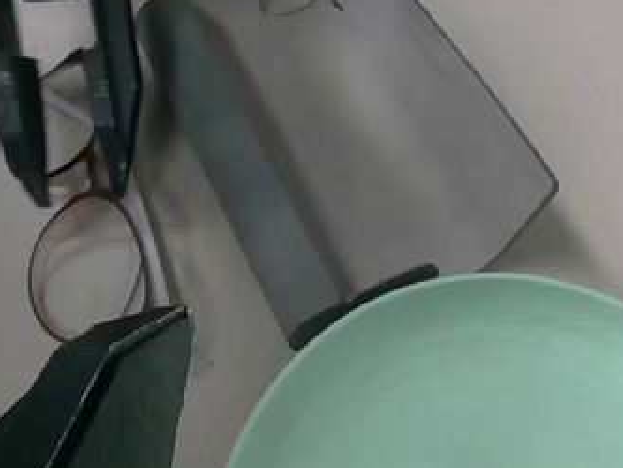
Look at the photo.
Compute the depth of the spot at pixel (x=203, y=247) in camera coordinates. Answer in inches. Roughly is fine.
The depth is 10in.
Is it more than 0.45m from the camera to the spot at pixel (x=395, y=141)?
No
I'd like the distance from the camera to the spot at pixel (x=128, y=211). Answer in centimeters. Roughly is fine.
25cm, roughly.
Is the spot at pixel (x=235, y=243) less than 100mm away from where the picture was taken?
No
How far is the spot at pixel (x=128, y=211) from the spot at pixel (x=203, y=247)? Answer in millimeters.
29mm
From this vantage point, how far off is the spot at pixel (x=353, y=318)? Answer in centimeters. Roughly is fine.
Somewhere near 22cm.
